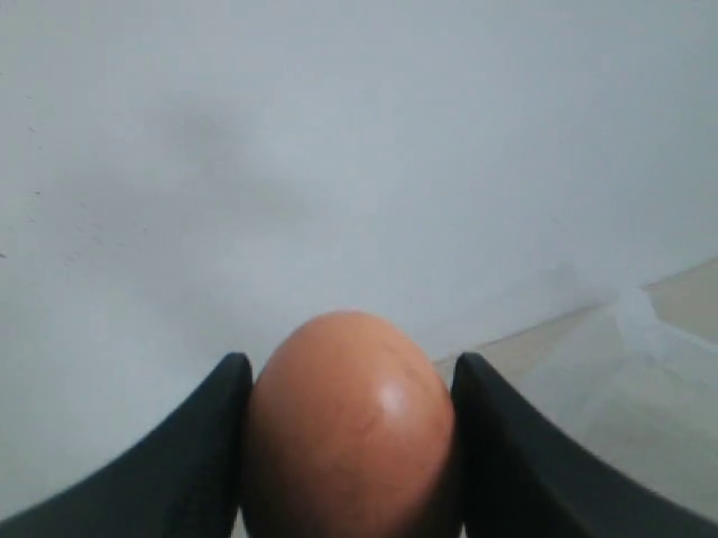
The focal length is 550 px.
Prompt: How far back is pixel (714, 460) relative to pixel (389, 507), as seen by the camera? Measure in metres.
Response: 0.282

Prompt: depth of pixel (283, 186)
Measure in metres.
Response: 0.478

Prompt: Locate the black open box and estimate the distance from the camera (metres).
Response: black open box not found

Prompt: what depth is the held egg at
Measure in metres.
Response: 0.090

